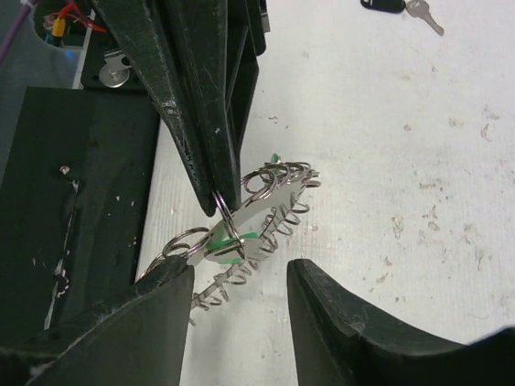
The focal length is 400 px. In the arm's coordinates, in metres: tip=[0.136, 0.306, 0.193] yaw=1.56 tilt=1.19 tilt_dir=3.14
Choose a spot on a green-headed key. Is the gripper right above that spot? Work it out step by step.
Green-headed key: pixel (230, 241)
Spot straight below the gripper: (241, 313)
Error right in the picture ≈ -0.004 m
Error up in the picture ≈ 0.015 m
Picture right, in the arm's axes = (cos(yaw), sin(yaw)) = (cos(1.56), sin(1.56)) = (0.011, 1.000)
Picture up, in the arm's axes = (-sin(yaw), cos(yaw)) = (-1.000, 0.011)
Move = error right × picture right + error up × picture up = -0.004 × (0.011, 1.000) + 0.015 × (-1.000, 0.011) = (-0.015, -0.004) m
Target = tip + move = (0.136, 0.306) + (-0.015, -0.004) = (0.121, 0.302) m
Length of the move = √((-0.015)² + (-0.004)²) = 0.016 m
Lined up (within 0.02 m)? 0.016 < 0.02, so yes
